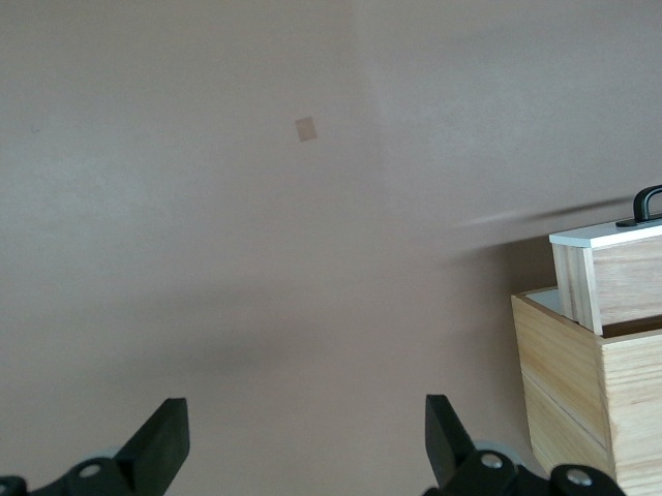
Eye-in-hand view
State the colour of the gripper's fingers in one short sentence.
The gripper's fingers are black.
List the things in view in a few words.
Wooden box with a handled drawer, gripper fingers, plain surface, small square patch
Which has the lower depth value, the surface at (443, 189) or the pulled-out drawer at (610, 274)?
the pulled-out drawer at (610, 274)
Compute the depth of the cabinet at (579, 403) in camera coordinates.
roughly 42.7 cm
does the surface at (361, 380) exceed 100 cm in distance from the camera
no
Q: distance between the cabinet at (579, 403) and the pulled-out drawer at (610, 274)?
roughly 14.5 cm
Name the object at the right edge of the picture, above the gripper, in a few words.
A wooden box with a drawer
